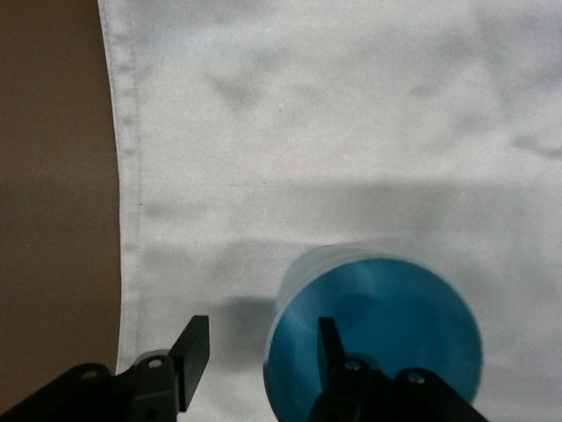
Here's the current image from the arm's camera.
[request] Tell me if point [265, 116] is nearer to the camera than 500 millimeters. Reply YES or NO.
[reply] YES
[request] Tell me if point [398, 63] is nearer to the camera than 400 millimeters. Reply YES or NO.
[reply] YES
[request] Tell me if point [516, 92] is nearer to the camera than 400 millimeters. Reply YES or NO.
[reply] YES
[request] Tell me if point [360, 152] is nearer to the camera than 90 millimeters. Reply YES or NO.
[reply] NO
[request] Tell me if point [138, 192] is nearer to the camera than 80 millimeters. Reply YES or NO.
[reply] NO
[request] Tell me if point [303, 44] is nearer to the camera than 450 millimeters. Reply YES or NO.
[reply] YES
